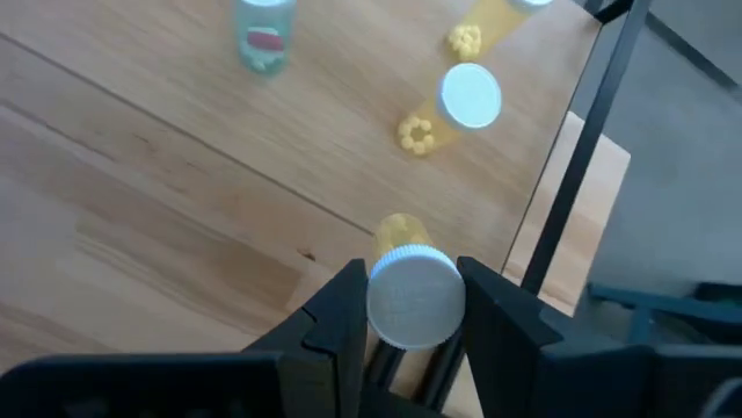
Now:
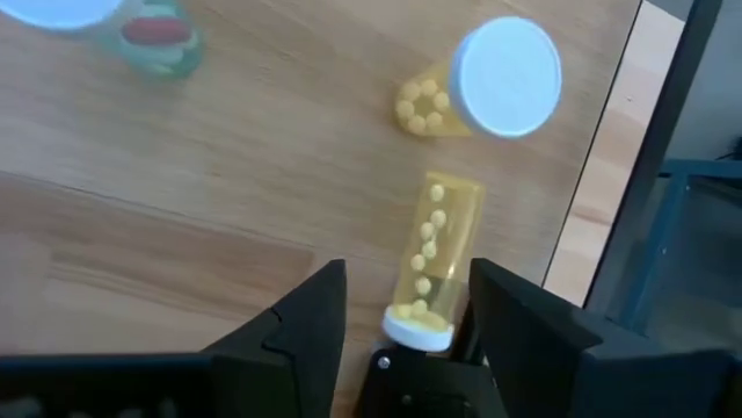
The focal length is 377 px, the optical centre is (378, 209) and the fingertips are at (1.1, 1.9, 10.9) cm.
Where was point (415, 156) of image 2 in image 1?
[408, 165]
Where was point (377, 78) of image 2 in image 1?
[392, 104]
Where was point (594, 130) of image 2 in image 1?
[539, 175]
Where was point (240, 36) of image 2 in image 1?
[311, 60]
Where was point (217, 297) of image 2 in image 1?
[212, 297]
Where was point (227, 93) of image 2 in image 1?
[294, 92]
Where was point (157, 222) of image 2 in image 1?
[178, 217]
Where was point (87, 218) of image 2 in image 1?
[119, 201]
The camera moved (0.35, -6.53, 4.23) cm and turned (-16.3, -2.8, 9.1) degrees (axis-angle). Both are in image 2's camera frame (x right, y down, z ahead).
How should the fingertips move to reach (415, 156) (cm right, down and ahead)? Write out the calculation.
Match in image 1: (408, 165)
Lens distortion: small
With the camera's turn undone = (408, 165) rotated by (16.3, 2.8, -9.1) degrees = (413, 43)
Disparity in y = 43 - 156 = -113 px
Pixels from centre = 43 - 209 = -166 px
Depth = (focal length · move down - pixels from centre · move ahead) / disparity = (377 · (-6.53) - (-166) · 4.23) / (-113) = (-2461.81 - (-702.18)) / (-113) = -1759.63 / (-113) = 15.6 cm
Right of the camera = (x - centre x) · depth / focal length = (415 - 378) · 15.6 / 377 = 1.5 cm
Down from the camera = (y - centre y) · depth / focal length = (156 - 209) · 15.6 / 377 = -2.2 cm
Offset = (right, down, depth) - fingertips = (1.5, -2.2, 15.6) - (1.1, 1.9, 10.9) = (0.4, -4.1, 4.7) cm
Is that point where the fingertips would close? no
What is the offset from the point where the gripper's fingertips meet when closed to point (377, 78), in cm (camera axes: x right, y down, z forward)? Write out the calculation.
Match in image 1: (392, 104)
Lens distortion: small
With the camera's turn undone = (392, 104) rotated by (16.3, 2.8, -9.1) degrees = (385, -28)
Disparity in y = -28 - 78 = -106 px
Pixels from centre = -28 - 209 = -237 px
Depth = (focal length · move down - pixels from centre · move ahead) / disparity = (377 · (-6.53) - (-237) · 4.23) / (-106) = (-2461.81 - (-1002.51)) / (-106) = -1459.3 / (-106) = 13.8 cm
Right of the camera = (x - centre x) · depth / focal length = (377 - 378) · 13.8 / 377 = 0.0 cm
Down from the camera = (y - centre y) · depth / focal length = (78 - 209) · 13.8 / 377 = -4.8 cm
Offset = (right, down, depth) - fingertips = (0.0, -4.8, 13.8) - (1.1, 1.9, 10.9) = (-1.1, -6.7, 2.9) cm
Is that point where the fingertips would close? no
